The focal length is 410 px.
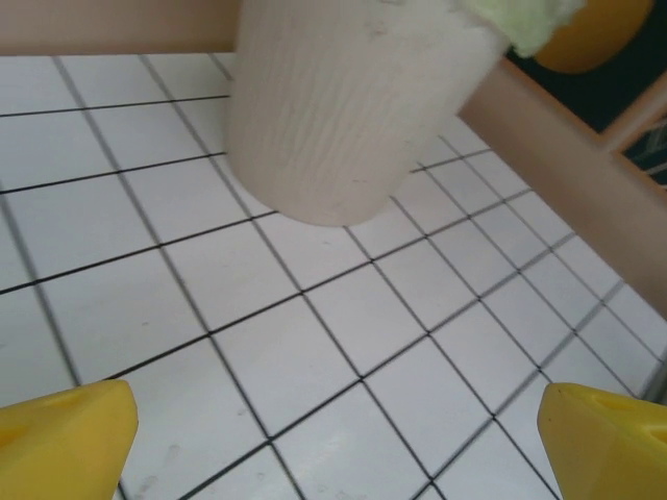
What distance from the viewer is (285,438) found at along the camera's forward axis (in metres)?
0.32

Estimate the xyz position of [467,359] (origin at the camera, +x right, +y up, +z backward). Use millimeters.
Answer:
(142, -113, -431)

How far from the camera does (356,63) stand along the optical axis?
1.009 ft

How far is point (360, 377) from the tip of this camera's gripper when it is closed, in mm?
294

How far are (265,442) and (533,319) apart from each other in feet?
1.18

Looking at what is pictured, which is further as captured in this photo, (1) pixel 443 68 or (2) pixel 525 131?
(2) pixel 525 131

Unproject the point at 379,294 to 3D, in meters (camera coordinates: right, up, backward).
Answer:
(0.052, -0.045, -0.442)

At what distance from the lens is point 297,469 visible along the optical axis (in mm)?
311

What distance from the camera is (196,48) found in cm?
59.6

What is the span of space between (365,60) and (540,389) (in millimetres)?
379

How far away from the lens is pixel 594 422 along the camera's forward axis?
0.251 ft

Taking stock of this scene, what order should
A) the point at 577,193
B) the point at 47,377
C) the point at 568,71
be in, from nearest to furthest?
the point at 47,377 < the point at 568,71 < the point at 577,193

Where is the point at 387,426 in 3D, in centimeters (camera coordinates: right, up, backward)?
(4.8, -15.1, -35.7)

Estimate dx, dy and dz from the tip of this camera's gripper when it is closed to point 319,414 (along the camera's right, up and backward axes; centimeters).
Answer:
(-1.1, -10.0, -24.8)

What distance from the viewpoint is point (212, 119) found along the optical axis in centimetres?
51.2

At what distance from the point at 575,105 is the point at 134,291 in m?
0.71

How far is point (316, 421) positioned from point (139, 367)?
0.15m

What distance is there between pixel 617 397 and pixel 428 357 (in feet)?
1.13

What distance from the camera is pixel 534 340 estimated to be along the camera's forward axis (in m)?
0.48

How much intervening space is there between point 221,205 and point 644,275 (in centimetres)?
67.7

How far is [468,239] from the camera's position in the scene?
553 mm

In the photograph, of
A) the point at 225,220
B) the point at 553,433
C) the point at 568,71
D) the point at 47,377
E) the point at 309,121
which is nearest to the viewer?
the point at 553,433

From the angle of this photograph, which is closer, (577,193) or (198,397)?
(198,397)

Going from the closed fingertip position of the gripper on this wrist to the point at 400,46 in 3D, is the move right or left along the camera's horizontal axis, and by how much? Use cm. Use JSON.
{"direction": "right", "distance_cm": 4.8}

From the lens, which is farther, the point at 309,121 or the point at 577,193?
the point at 577,193

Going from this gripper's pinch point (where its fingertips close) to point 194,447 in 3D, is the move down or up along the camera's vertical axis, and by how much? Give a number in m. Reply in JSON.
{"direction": "down", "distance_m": 0.107}

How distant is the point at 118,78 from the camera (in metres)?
0.50
